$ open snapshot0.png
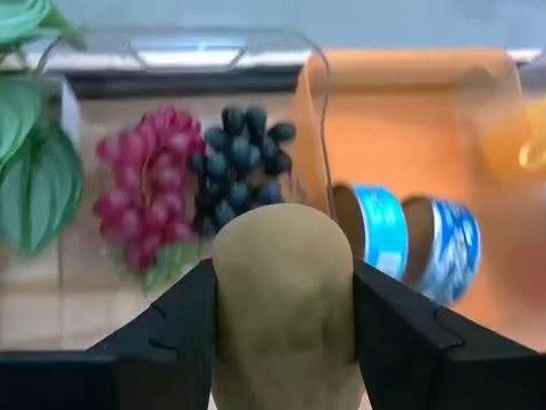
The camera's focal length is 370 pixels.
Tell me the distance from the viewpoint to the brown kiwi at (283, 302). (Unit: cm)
Approx. 8.8 cm.
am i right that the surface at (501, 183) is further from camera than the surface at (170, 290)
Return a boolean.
True
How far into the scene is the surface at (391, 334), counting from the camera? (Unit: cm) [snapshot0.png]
Approx. 7.9 cm.
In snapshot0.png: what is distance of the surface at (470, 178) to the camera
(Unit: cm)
Approx. 36.3 cm.
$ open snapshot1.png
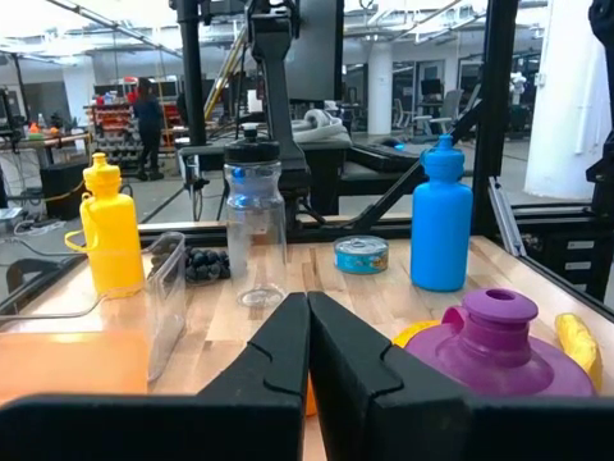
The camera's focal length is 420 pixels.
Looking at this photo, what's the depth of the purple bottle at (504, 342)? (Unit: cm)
Approx. 21.6 cm.
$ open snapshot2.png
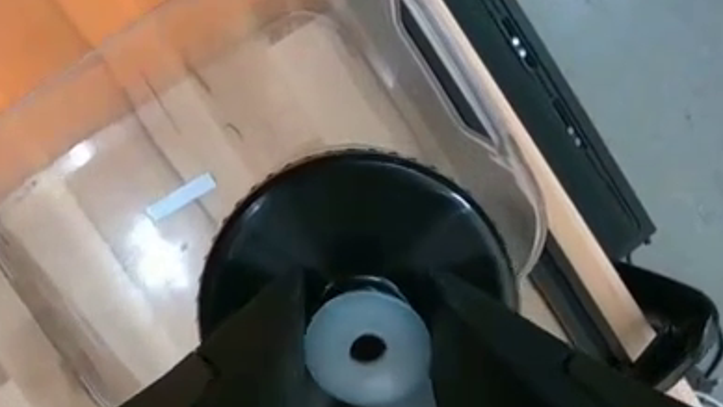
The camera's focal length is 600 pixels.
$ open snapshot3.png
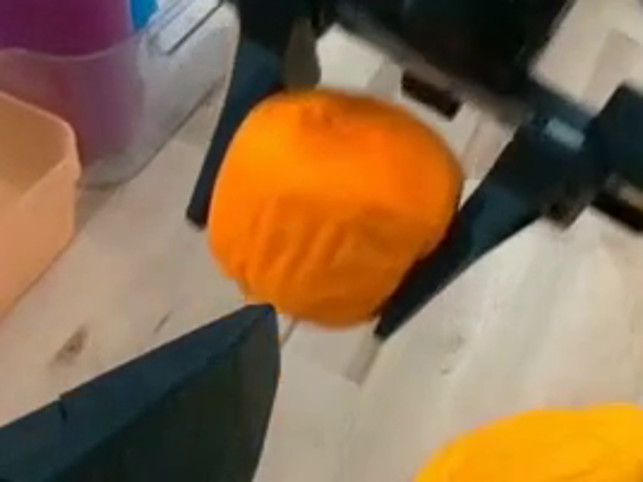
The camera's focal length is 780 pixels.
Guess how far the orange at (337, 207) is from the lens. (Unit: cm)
Approx. 20.7 cm.
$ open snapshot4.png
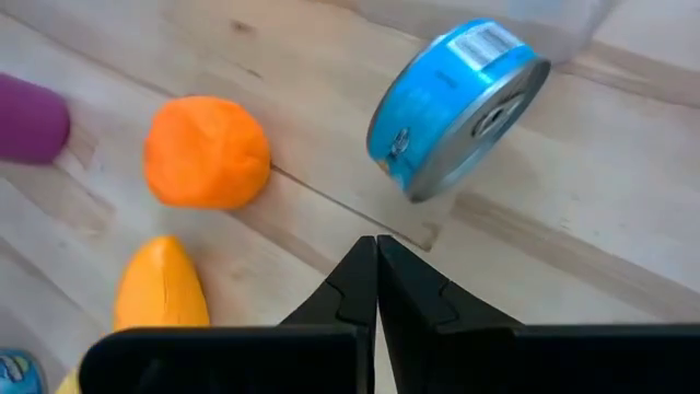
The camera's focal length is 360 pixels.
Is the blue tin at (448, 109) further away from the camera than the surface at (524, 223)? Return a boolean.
False
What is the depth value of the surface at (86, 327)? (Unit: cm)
Approx. 28.5 cm.
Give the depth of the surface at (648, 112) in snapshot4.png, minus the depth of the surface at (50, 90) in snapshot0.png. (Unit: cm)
-4.4 cm.
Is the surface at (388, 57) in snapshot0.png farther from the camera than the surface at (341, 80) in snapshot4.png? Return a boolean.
True
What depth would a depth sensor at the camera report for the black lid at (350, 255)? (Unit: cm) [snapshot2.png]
Approx. 12.1 cm.
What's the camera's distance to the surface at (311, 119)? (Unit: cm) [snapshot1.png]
Approx. 113.6 cm.
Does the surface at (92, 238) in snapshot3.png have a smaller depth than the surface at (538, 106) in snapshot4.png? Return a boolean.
False
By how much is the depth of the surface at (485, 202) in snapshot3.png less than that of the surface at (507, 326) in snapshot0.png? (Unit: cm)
12.1 cm.
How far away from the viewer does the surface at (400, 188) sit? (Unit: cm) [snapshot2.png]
Approx. 12.2 cm.
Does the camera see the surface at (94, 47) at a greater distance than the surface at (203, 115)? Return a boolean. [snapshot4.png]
True
